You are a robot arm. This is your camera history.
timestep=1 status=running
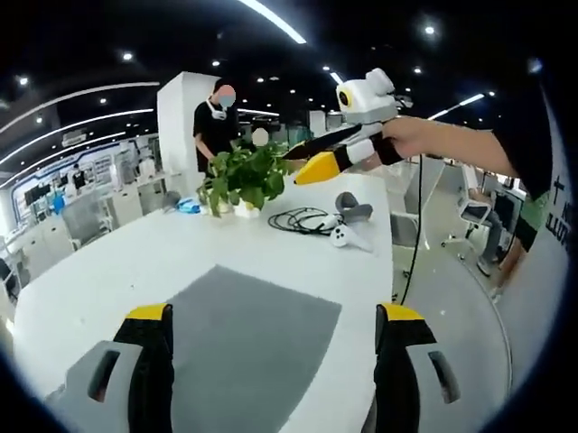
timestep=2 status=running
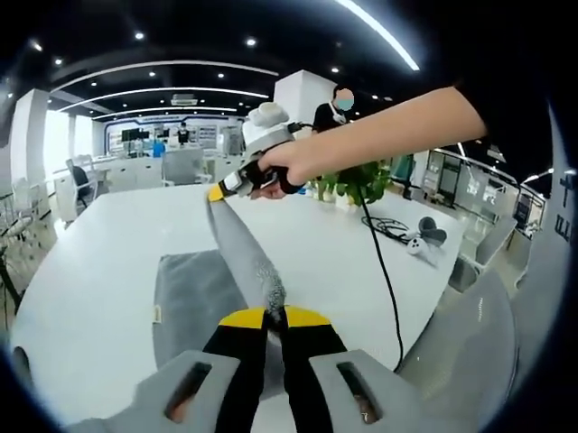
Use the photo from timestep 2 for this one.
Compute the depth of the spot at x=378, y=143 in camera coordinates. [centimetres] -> 18.2 cm.
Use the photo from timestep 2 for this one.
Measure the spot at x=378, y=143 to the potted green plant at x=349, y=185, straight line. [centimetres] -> 61.9 cm.
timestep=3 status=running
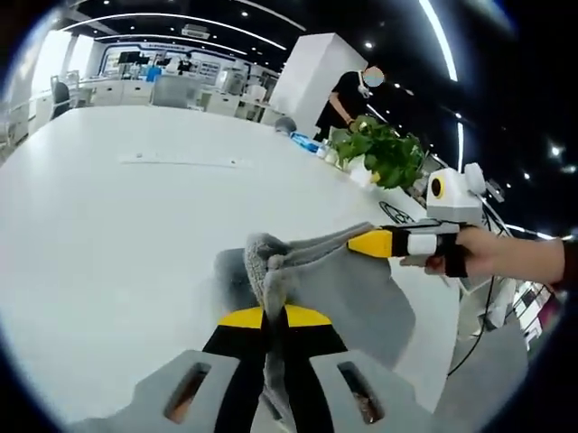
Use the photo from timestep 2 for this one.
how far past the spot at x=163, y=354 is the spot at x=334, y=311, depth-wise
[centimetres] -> 13.4 cm.
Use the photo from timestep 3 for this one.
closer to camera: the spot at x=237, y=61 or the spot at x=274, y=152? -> The spot at x=274, y=152.
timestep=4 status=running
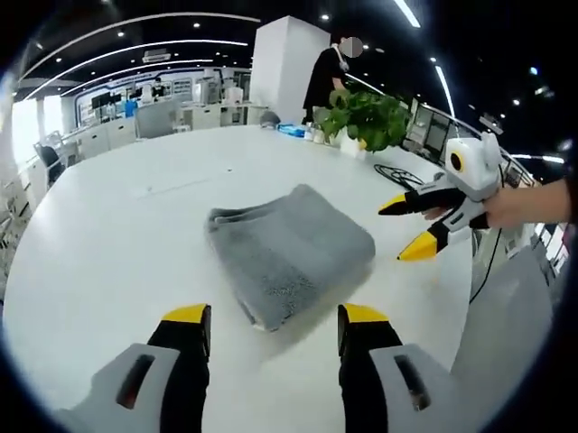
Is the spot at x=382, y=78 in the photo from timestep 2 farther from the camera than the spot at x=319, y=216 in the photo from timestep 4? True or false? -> True.
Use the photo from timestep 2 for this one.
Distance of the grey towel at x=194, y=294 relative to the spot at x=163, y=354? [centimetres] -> 13.4 cm.
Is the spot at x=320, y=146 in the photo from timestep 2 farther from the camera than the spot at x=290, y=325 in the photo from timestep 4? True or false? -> True.
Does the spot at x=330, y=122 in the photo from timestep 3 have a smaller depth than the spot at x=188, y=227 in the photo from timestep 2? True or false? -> False.
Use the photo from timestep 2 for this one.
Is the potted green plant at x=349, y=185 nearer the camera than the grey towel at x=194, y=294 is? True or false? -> False.
